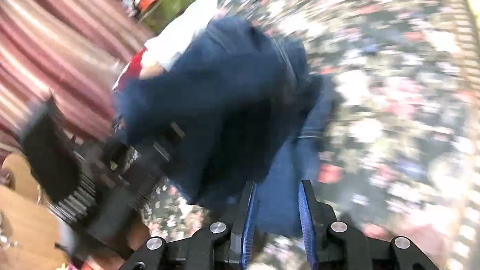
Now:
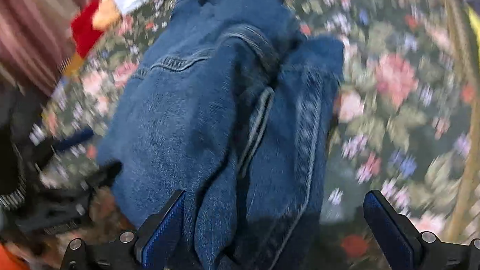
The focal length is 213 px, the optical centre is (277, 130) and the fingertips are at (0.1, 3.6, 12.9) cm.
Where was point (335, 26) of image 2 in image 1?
[348, 62]
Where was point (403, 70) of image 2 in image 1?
[408, 89]
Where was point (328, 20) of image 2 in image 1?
[342, 57]
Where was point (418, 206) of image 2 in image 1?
[425, 200]
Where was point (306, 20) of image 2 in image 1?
[323, 60]
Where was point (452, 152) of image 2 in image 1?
[454, 150]
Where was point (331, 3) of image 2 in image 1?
[343, 40]
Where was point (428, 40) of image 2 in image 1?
[430, 52]
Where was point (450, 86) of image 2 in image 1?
[453, 91]
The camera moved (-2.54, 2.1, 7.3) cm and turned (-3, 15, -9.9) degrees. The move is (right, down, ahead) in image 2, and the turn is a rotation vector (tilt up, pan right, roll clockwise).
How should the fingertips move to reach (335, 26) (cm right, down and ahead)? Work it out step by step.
Match in image 1: (348, 62)
Lens distortion: too large to triangulate
Depth ≈ 22.6 cm
Right of the camera ≈ 6.9 cm
Down from the camera ≈ -12.4 cm
Offset = (right, down, depth) − fingertips = (6.9, -12.4, 22.6) − (0.1, 3.6, 12.9) = (6.8, -16.0, 9.7) cm
If I closed now, would that point be between the fingertips? no
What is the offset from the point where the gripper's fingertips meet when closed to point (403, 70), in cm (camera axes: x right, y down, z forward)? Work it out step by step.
Match in image 1: (408, 89)
Lens distortion: large, but it has little effect on this depth
Without the rotation = (408, 89) rotated by (3, -15, 9.9) degrees = (347, 99)
Parallax in x = 347 − 403 = -56 px
Pixels from centre = 347 − 277 = 70 px
Depth = (focal length × move right − pixels from centre × move ahead) ÷ parallax = (213 × (-2.54) − 70 × 7.3) ÷ (-56) = (-541.02 − 511) ÷ (-56) = -1052.02 ÷ (-56) = 18.8 cm
Right of the camera ≈ 13.2 cm
Down from the camera ≈ -6.2 cm
Offset = (right, down, depth) − fingertips = (13.2, -6.2, 18.8) − (0.1, 3.6, 12.9) = (13.1, -9.8, 5.9) cm
If I closed now, would that point be between the fingertips? no
